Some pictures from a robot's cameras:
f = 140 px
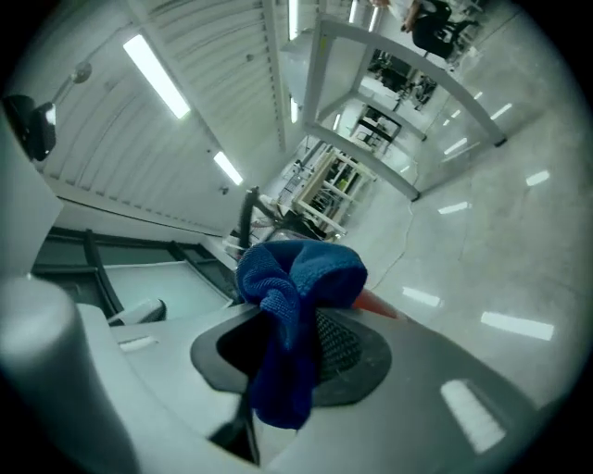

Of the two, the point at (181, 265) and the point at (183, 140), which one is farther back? point at (181, 265)
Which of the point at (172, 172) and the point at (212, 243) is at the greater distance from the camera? point at (212, 243)
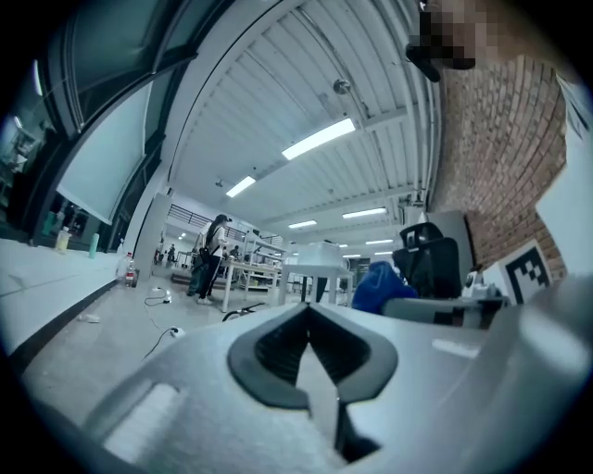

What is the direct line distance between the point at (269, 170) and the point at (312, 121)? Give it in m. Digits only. 1.38
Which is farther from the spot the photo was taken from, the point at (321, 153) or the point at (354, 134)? point at (321, 153)
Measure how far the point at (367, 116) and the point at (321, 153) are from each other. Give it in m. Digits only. 1.00
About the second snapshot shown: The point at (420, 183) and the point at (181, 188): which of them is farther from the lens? point at (181, 188)
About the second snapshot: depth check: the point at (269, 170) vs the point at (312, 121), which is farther point at (269, 170)
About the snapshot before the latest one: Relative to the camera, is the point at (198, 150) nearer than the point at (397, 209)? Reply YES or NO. NO
